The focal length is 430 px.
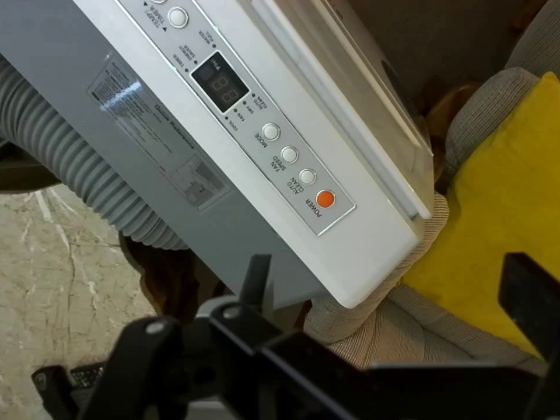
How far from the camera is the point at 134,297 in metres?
0.807

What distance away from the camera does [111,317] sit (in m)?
0.836

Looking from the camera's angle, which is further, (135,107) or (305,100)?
(135,107)

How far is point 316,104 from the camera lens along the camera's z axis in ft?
1.201

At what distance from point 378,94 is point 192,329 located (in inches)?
16.93

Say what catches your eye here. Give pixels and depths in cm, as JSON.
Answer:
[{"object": "orange power button", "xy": [325, 198], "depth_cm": 38.8}]

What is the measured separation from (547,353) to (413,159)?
0.351m

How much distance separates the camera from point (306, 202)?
0.390 m

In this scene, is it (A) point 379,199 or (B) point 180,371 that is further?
(A) point 379,199

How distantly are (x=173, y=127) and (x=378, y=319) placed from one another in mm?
637

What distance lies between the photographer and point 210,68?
1.171 feet

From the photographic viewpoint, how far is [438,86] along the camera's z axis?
3.586 feet

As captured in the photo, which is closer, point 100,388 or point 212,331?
point 100,388

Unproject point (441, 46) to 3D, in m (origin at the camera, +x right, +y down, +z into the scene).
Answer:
(0.406, -0.413, 1.056)

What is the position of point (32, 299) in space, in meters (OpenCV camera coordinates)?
(-0.468, 0.170, 0.846)

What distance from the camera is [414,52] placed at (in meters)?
1.073

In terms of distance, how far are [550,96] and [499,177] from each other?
13.0 cm

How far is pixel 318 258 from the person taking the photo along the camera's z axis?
16.17 inches
